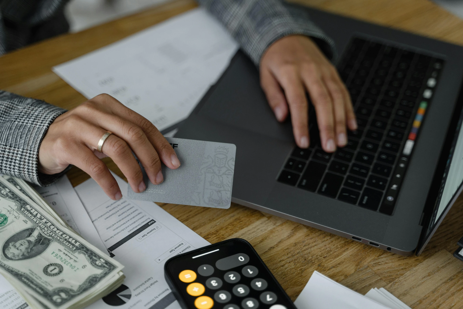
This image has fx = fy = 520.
The depth at the credit card @ (194, 175) is 44.9 cm.
The depth at the white paper document @ (157, 66) is 64.0 cm.
The depth at the black keyboard key @ (312, 176) is 49.8 cm.
